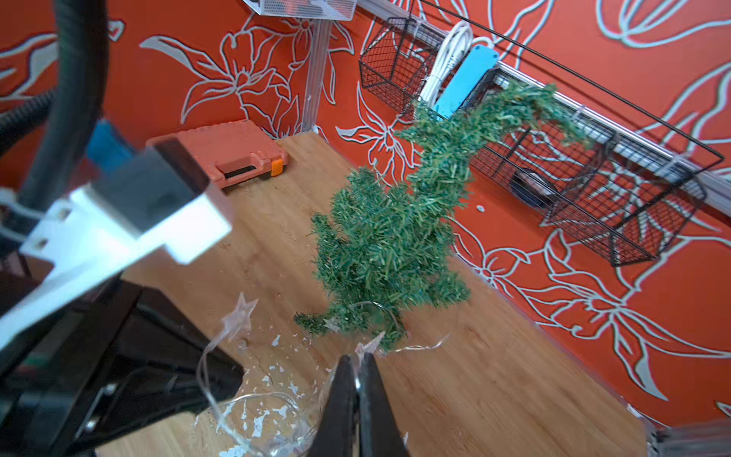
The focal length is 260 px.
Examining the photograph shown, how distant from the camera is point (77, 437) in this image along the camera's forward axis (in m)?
0.111

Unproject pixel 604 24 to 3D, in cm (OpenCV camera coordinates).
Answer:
(39.4, -29.4, 40.6)

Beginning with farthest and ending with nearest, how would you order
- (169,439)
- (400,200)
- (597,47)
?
(597,47)
(169,439)
(400,200)

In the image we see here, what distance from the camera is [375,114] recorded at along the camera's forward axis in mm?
749

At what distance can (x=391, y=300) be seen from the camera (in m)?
0.286

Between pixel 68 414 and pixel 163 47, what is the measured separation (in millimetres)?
645

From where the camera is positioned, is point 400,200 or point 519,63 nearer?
point 400,200

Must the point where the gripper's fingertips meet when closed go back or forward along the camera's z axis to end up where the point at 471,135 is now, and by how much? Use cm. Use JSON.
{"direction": "forward", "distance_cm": 13.0}

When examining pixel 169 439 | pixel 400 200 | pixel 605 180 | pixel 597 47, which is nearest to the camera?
pixel 400 200

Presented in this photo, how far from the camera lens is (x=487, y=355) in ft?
1.781

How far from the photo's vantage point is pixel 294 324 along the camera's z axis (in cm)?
47.0

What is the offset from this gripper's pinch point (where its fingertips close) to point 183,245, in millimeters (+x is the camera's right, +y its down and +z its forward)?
(-76, -42, 15)

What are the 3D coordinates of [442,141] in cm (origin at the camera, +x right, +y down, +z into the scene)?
(7.9, -7.0, 23.6)

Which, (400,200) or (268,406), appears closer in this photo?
(400,200)

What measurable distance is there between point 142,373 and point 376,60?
741 millimetres

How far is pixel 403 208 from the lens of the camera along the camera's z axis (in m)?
0.278

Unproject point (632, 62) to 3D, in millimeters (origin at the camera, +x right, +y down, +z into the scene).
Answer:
(434, -235, 402)

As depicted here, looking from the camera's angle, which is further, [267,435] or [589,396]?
[589,396]

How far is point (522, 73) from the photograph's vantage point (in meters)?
0.490

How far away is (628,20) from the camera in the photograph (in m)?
0.389

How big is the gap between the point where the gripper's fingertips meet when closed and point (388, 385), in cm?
41.9

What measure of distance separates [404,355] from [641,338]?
0.505 m

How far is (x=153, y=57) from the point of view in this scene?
517 mm

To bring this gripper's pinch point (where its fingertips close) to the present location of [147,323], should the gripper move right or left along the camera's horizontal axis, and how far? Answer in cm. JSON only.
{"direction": "left", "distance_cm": 11.2}

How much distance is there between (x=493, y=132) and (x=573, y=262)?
1.732 ft

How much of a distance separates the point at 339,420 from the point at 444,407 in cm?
49.1

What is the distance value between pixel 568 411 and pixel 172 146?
75.1cm
